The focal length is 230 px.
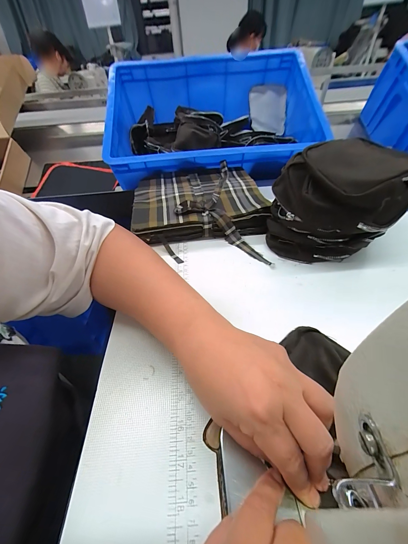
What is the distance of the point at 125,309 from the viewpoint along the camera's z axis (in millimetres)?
275

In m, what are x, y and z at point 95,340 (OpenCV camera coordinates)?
(-0.379, 0.240, 0.803)

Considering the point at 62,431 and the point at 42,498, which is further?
the point at 62,431

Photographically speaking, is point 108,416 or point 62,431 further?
point 62,431

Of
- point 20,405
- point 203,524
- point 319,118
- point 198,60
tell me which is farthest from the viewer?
point 198,60

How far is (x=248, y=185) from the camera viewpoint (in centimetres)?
47.9

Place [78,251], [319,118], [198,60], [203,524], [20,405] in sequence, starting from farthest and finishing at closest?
[198,60]
[319,118]
[78,251]
[20,405]
[203,524]

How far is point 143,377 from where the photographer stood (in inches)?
9.79

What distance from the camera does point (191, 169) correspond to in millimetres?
537

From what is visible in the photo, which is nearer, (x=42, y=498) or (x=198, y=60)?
(x=42, y=498)

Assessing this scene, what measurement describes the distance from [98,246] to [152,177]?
0.32 m

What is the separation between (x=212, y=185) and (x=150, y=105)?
0.41 meters

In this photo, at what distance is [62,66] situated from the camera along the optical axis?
1621mm

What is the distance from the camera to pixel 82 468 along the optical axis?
0.646ft

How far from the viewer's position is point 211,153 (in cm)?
51.6

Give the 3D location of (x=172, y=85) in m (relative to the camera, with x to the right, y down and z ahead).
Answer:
(-0.097, -0.566, 0.698)

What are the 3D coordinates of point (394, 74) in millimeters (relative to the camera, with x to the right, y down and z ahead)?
(554, -575, 669)

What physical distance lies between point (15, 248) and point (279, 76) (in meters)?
0.90

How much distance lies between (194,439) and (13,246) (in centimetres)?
23.8

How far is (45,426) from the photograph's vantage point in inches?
8.53

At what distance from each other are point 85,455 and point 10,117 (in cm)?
101.0

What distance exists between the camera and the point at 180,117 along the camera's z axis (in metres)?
0.63

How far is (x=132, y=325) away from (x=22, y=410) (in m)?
0.13
